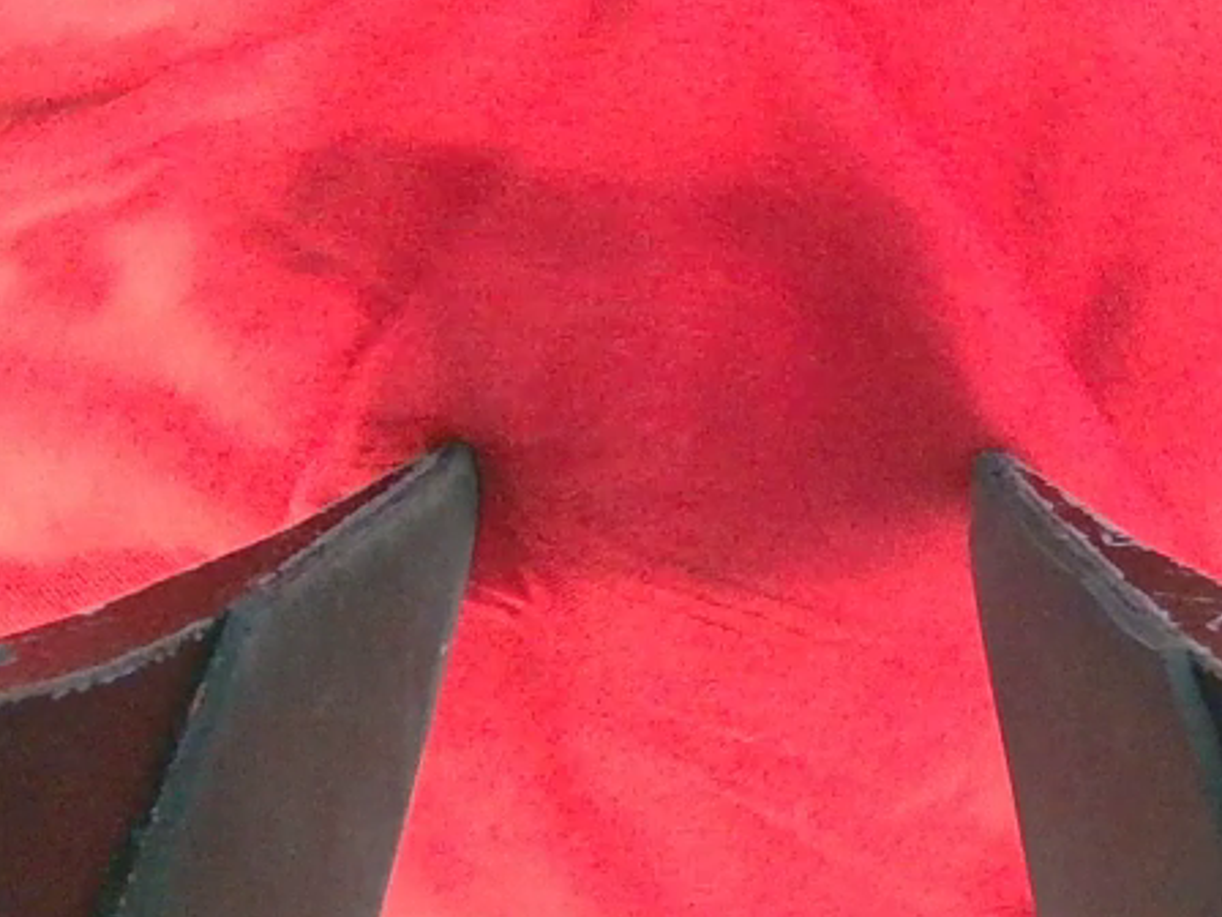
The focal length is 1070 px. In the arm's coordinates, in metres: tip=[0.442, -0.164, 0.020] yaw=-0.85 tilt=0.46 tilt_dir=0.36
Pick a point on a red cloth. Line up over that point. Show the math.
Red cloth: pixel (748, 105)
Going straight down, the gripper lands at: (717, 472)
Offset right in the picture ≈ 0.005 m
Offset up in the picture ≈ 0.051 m
Picture right, in the arm's axes = (cos(yaw), sin(yaw)) = (cos(-0.85), sin(-0.85)) = (0.660, -0.751)
Picture up, in the arm's axes = (-sin(yaw), cos(yaw)) = (0.751, 0.660)
Move = offset right × picture right + offset up × picture up = 0.005 × (0.660, -0.751) + 0.051 × (0.751, 0.660) = (0.042, 0.030) m
New position = tip + move = (0.442, -0.164) + (0.042, 0.030) = (0.484, -0.134) m
Distance to move = √(0.042² + 0.030²) = 0.052 m
Lined up already (within 0.02 m)? 0.052 ≥ 0.02, so no
